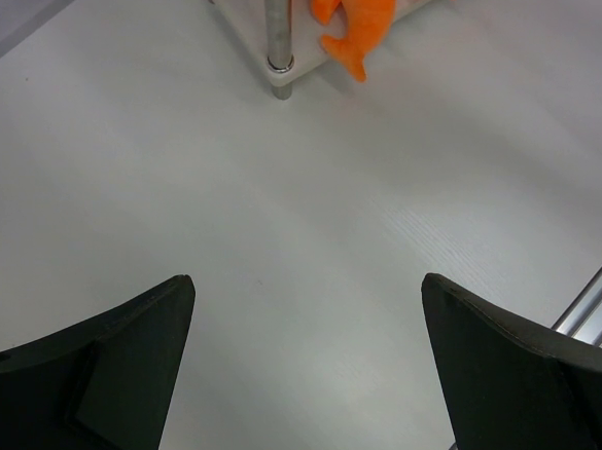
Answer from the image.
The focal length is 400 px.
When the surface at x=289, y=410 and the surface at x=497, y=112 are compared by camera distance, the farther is the surface at x=497, y=112.
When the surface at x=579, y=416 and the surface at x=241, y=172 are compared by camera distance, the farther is the surface at x=241, y=172.
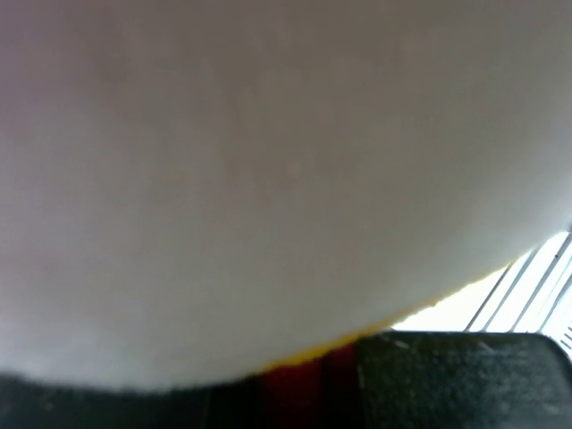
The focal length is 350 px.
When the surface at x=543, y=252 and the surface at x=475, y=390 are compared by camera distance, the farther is the surface at x=543, y=252.
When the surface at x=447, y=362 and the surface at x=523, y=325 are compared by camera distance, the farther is the surface at x=523, y=325.
